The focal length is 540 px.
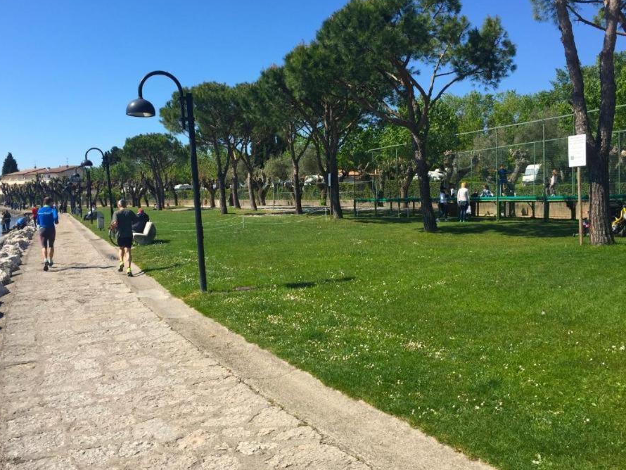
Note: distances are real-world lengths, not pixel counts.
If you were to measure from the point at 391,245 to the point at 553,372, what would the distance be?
32.8ft

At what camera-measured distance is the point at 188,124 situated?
30.3 feet

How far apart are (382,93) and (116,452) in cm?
2133

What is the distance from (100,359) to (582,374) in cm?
494

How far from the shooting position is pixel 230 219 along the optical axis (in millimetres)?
32452

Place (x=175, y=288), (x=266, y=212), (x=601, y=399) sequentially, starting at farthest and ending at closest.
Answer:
(x=266, y=212)
(x=175, y=288)
(x=601, y=399)

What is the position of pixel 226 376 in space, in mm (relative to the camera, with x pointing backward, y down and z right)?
(-5367, 1411, -863)

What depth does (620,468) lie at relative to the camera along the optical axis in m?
3.26

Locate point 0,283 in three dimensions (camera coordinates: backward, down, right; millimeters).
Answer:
(-10782, 990, -6344)

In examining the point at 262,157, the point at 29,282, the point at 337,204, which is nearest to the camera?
the point at 29,282

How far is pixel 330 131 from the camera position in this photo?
2743 centimetres

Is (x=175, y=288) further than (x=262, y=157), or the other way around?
(x=262, y=157)

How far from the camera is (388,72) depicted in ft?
65.5

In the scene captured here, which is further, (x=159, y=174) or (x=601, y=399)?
(x=159, y=174)

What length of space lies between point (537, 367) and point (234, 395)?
2.78 m

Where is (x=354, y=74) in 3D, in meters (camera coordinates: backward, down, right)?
(-18.87, -5.69, 1.48)

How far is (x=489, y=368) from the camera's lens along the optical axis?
4.98 m

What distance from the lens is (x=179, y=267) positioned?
41.2 ft

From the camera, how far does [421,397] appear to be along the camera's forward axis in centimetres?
447

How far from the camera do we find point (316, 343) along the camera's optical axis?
6077mm

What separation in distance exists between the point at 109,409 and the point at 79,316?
3978 mm

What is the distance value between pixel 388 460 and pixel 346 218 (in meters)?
24.1
